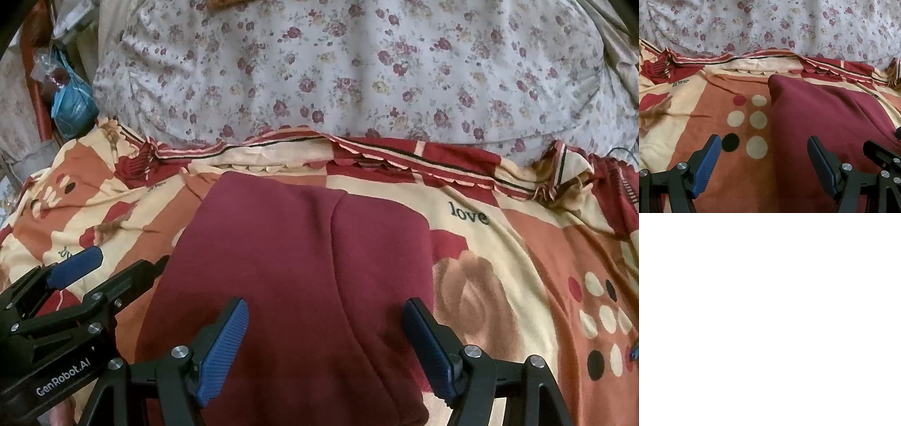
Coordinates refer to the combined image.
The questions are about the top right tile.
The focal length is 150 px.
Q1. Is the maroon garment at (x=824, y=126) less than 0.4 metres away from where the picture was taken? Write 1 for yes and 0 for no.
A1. 1

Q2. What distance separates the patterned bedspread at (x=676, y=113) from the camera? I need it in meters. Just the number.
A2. 0.225

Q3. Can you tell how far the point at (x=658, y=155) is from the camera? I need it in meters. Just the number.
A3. 0.161

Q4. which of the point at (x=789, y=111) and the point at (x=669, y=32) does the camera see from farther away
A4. point at (x=669, y=32)

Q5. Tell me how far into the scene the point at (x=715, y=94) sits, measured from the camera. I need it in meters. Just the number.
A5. 0.284

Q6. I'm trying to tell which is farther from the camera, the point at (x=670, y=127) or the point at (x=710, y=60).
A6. point at (x=710, y=60)

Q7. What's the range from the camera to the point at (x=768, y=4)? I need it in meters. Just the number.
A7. 0.333

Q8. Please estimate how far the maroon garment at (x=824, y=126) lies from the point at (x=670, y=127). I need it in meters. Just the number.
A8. 0.239

